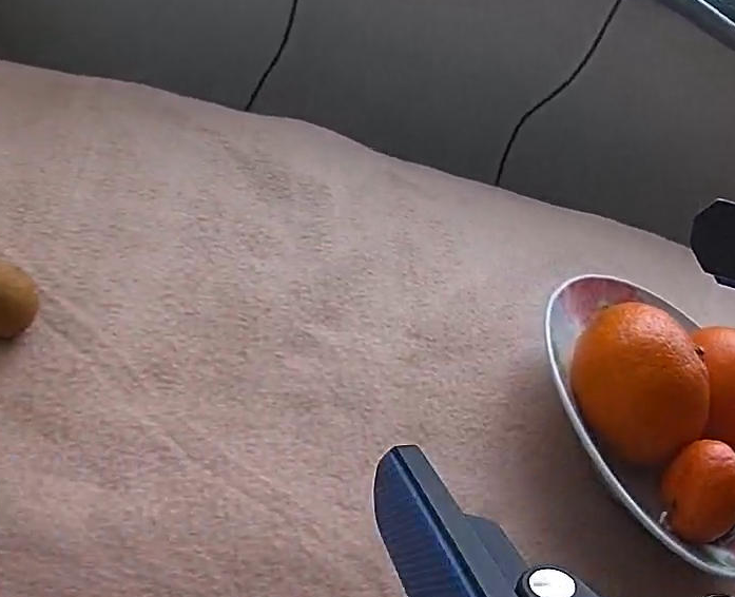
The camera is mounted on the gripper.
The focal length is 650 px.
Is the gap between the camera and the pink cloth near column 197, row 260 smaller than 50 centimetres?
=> yes
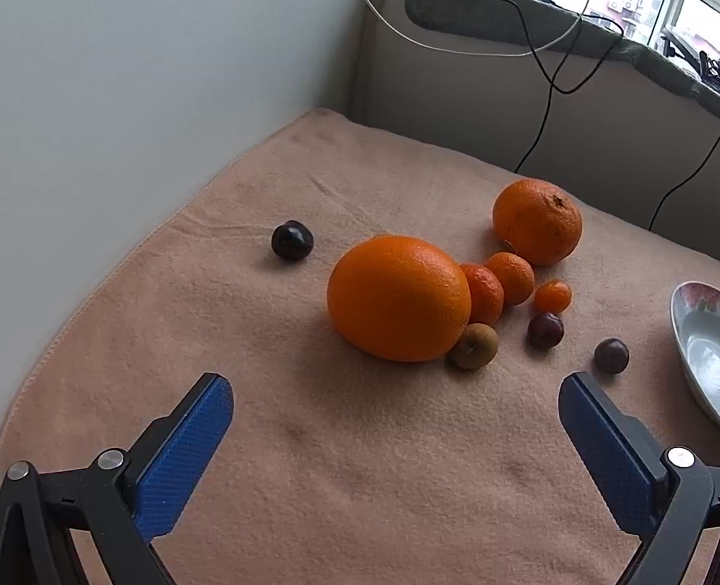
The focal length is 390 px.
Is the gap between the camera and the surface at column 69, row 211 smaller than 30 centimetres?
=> yes
